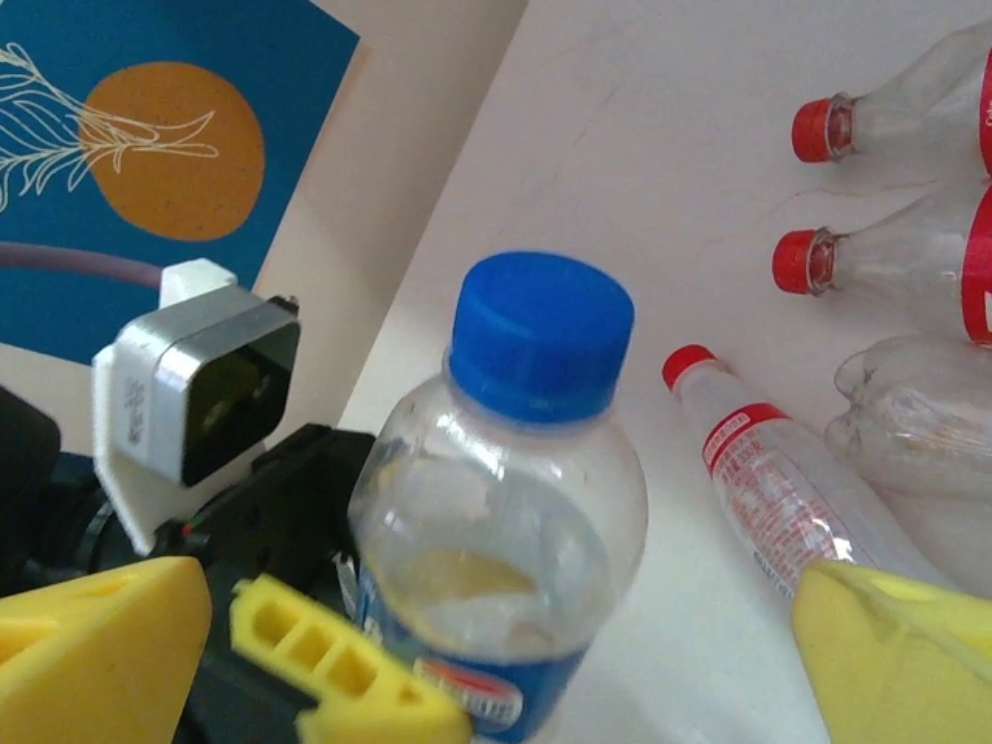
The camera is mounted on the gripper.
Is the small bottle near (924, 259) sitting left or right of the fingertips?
right
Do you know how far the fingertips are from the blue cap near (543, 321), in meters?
approx. 0.045 meters
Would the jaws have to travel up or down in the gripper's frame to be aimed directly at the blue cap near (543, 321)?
up
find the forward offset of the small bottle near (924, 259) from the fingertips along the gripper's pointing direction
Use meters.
approx. 0.159 meters
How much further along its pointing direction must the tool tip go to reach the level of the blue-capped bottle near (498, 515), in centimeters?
approx. 2.6 centimeters
